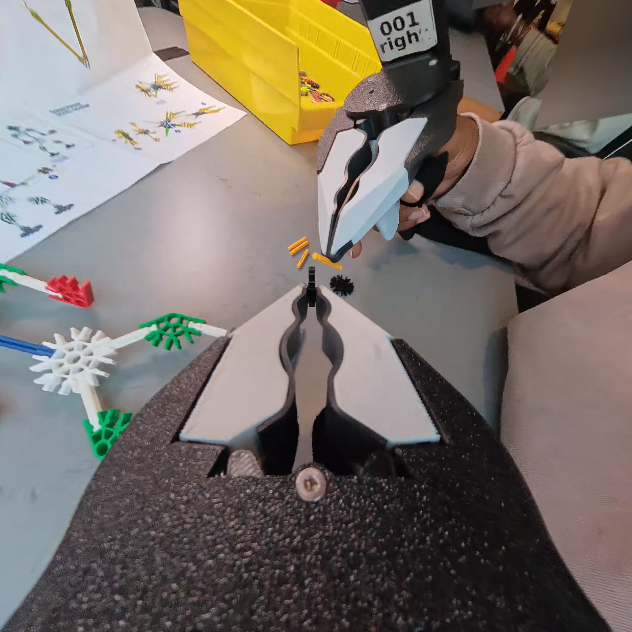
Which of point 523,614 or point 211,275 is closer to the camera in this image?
point 523,614

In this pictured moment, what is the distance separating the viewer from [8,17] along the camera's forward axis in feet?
0.804

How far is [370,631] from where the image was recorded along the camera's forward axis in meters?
0.037

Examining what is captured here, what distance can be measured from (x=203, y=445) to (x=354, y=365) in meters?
0.047

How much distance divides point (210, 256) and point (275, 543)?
0.222 m

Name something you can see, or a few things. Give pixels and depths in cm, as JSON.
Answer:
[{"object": "rod", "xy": [326, 261], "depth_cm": 16.6}, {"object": "instruction sheet", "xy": [102, 130], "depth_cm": 28.7}, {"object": "black spiked connector", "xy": [341, 284], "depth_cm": 24.3}]

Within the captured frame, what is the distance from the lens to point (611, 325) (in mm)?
185

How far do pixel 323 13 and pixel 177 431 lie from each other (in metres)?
0.643

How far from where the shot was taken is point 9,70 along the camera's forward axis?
0.261m

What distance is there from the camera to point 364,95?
0.627 ft

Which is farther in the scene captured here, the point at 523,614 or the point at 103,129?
the point at 103,129

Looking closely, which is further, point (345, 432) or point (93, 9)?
point (93, 9)

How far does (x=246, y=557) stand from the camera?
43 mm

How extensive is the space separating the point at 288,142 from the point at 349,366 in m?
0.376

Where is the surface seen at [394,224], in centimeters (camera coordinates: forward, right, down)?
(19.6, 5.8, -6.8)

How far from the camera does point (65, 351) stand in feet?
0.488

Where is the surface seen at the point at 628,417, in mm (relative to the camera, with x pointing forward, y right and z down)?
(149, 175, 57)

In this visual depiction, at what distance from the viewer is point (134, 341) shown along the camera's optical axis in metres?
0.162
